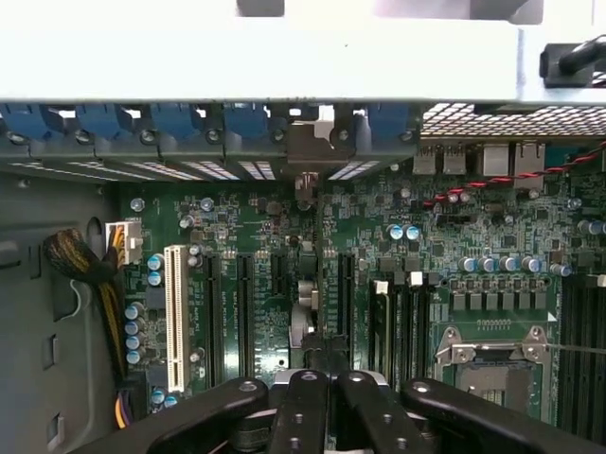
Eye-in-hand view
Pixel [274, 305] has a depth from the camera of 23 centimeters.
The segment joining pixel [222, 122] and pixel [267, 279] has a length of 13 centimeters.
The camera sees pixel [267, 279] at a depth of 23 centimeters.
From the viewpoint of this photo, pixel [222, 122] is 11 centimeters away.
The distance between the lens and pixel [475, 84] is 8 centimeters.
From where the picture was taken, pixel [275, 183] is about 23 centimeters away.
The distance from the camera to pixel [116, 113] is 10 centimeters.
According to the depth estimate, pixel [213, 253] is 22 centimeters from the camera.
